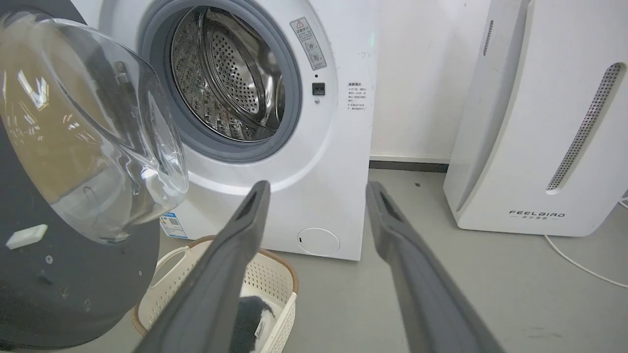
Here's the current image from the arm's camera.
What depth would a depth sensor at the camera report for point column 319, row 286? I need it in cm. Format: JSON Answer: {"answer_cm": 62.6}
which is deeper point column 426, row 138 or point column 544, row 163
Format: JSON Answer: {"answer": "point column 426, row 138"}
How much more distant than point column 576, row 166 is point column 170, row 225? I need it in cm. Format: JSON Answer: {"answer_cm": 17.8}
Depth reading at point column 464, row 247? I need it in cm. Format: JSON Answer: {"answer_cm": 69.7}
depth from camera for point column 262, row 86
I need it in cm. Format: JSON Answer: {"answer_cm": 82.6}
